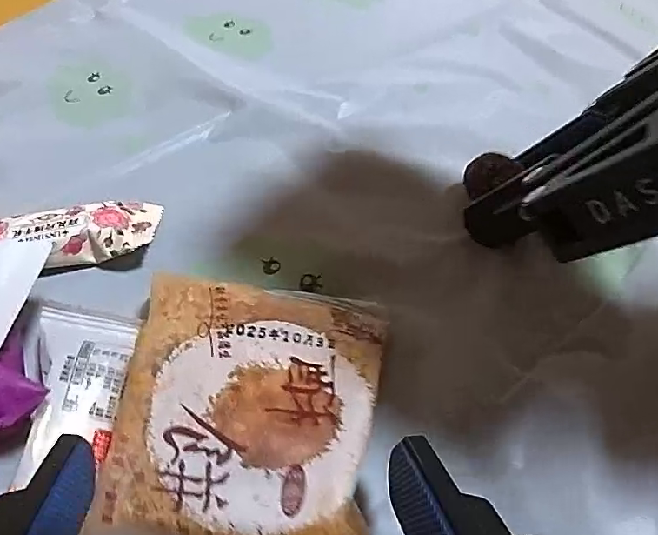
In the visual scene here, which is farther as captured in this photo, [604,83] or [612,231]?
[604,83]

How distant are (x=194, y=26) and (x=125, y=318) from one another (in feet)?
0.699

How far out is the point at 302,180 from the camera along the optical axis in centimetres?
21.1

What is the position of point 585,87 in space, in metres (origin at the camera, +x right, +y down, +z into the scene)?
(0.149, -0.102, 0.268)

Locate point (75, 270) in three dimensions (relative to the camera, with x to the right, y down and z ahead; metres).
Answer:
(-0.092, 0.000, 0.180)

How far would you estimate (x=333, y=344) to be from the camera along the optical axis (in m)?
0.145

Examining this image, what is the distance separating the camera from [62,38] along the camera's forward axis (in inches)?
11.22

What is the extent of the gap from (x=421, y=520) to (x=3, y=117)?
0.270 meters

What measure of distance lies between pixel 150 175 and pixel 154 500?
0.467 ft

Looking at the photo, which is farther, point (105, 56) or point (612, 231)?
point (105, 56)

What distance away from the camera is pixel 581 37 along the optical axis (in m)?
0.306

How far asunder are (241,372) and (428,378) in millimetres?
60

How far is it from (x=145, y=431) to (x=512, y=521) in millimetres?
102

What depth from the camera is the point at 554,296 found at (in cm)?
18.0

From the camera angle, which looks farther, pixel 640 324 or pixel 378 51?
pixel 378 51

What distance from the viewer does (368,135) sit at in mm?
230

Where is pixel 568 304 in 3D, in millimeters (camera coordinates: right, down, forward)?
(86, 12, 178)

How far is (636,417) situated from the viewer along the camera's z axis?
0.151 meters

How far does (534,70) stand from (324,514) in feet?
0.863

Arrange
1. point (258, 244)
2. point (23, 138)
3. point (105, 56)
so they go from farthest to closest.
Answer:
point (105, 56)
point (23, 138)
point (258, 244)

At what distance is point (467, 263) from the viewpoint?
0.188 meters

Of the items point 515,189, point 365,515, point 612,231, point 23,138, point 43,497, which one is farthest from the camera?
point 23,138

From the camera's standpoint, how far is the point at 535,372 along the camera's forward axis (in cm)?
16.1
